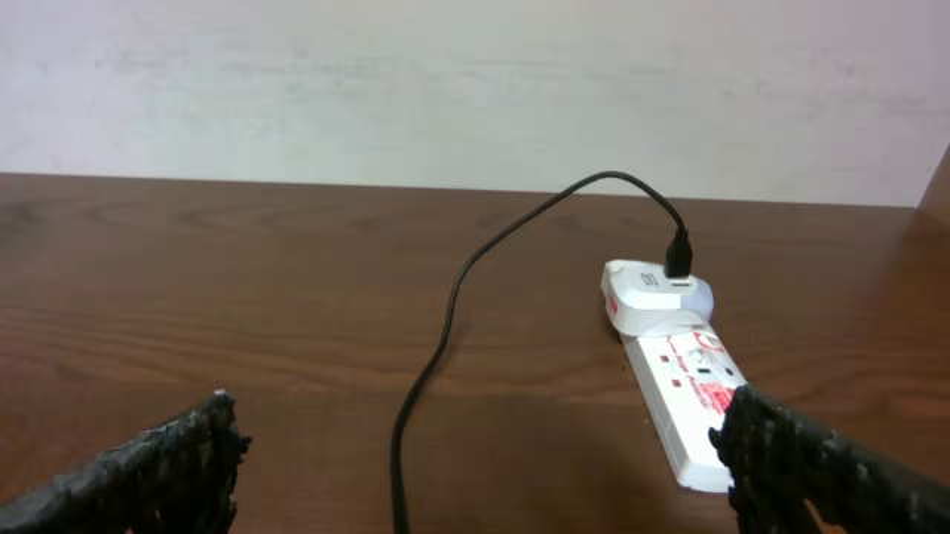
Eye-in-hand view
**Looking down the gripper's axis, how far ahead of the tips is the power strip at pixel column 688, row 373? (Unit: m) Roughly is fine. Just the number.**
0.18

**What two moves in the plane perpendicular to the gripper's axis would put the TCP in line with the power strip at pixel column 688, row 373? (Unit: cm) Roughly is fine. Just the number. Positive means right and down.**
14, 12

